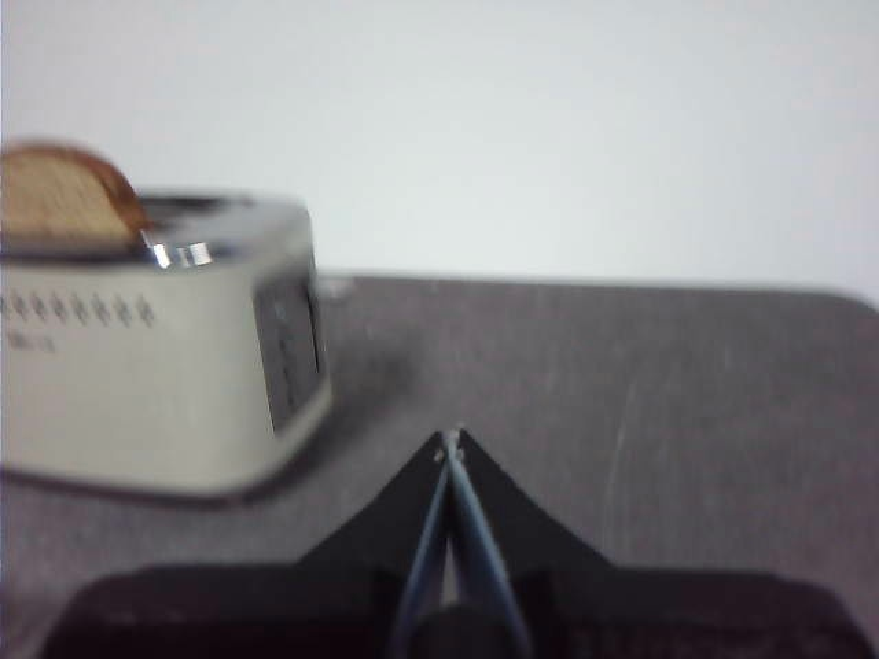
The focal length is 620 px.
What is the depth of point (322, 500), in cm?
41.3
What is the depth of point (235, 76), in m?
0.767
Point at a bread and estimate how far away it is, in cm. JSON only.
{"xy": [65, 195], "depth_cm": 35.6}
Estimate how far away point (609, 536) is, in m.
0.376
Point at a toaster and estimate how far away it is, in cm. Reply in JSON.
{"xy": [166, 363], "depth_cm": 35.1}
